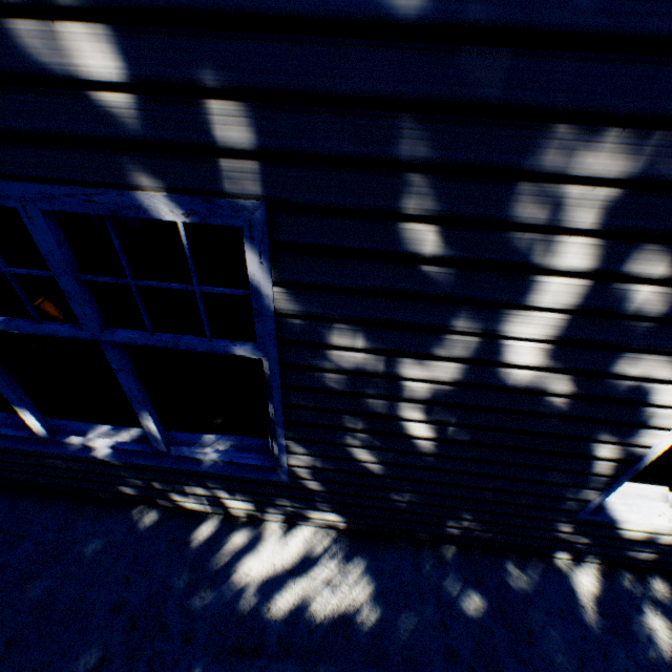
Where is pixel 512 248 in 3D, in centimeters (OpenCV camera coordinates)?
(67, -33, 126)

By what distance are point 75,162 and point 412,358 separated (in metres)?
1.58

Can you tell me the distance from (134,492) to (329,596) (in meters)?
1.89

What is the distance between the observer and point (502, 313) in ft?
4.74

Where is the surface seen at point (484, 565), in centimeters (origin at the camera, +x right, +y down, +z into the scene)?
(127, 197, 288)

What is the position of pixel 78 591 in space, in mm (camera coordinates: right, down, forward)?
(-2005, 1989, 2613)

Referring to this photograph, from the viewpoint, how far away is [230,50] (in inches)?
38.7

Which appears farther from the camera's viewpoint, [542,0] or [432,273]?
[432,273]

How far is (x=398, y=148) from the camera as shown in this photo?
3.59 ft

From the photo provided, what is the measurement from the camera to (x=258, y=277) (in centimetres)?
145

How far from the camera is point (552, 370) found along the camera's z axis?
1.62 meters

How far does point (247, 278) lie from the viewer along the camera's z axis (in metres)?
6.36

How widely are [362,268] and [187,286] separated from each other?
31.9 inches

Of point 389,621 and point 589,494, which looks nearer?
point 589,494

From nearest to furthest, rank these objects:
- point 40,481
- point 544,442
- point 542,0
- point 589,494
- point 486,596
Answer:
point 542,0
point 544,442
point 589,494
point 486,596
point 40,481

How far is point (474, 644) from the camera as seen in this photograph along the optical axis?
8.16 feet

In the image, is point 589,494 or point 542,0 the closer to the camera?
point 542,0

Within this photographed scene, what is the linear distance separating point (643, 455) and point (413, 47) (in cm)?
238

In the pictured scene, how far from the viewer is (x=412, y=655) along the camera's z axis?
2422 mm

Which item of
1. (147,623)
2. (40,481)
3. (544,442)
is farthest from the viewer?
(40,481)

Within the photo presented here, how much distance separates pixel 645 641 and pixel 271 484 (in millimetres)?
3073

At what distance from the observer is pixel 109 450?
2613mm

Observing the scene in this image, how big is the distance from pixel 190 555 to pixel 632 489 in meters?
3.60
